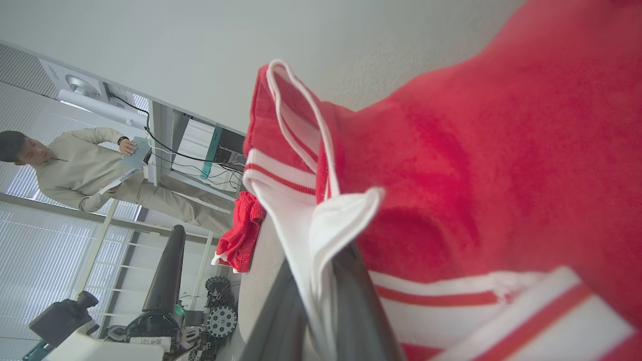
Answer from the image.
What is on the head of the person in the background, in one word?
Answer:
Cap
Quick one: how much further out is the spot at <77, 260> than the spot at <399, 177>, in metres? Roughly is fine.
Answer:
My estimate is 2.0 meters.
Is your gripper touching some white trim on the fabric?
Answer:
Yes, it is.
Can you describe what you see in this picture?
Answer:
A gripper holds the white trim of a red garment in a sideways view, with another piece of red fabric, a person in light clothes and some dark equipment in the background.
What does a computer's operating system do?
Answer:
It manages the computer's hardware and lets other programs run.
